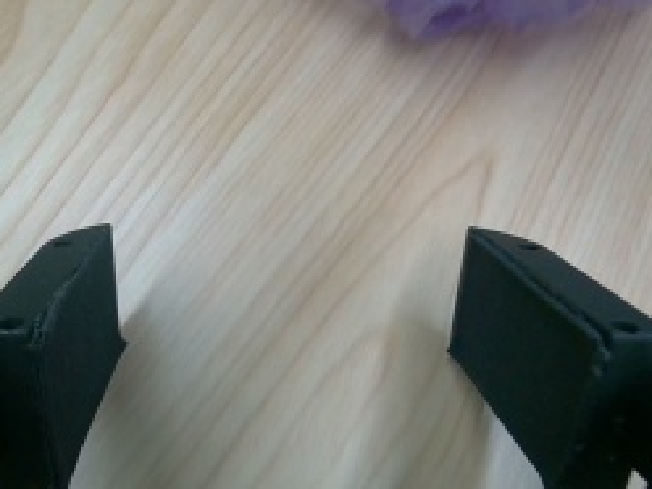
Judging from the image, how far is the surface at <48, 230> from the surface at <143, 211> (cm)? Just the number.

2.0

Judging from the image, how far is the surface at <67, 80> from the surface at <414, 440> (cm)? Just the number.

11.1

Judging from the image, how far is the surface at <174, 180> from the surface at <482, 458> (cm)? Just the number.

8.0

